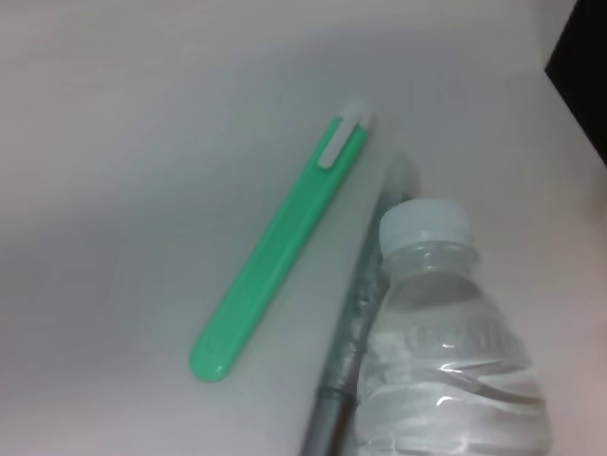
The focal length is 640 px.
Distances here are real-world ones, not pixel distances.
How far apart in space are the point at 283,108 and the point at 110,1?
10.3 centimetres

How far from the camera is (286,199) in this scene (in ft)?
0.84

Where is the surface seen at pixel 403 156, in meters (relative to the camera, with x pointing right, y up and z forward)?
(0.042, 0.030, 0.272)

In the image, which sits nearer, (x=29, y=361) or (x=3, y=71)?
(x=29, y=361)

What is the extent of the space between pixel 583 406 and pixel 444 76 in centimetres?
14.8

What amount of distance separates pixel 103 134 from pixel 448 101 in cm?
15.1

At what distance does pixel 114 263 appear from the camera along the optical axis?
25.4 centimetres

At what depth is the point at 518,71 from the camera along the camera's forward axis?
288 millimetres

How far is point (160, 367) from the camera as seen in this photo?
23.8 centimetres

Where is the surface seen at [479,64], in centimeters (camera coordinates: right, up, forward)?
(7.9, 7.3, 29.0)

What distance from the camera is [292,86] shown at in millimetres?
287

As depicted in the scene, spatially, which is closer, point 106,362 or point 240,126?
point 106,362

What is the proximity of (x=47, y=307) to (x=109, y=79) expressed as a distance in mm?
107

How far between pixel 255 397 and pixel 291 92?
133mm

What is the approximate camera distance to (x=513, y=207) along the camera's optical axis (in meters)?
0.26

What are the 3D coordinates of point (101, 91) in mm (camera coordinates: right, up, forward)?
(-90, 61, 288)

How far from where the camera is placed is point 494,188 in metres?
0.27

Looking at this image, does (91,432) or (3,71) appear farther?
(3,71)

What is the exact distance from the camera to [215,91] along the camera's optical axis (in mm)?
287

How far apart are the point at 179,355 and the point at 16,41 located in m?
0.17

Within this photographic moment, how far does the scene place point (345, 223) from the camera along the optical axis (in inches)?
10.22
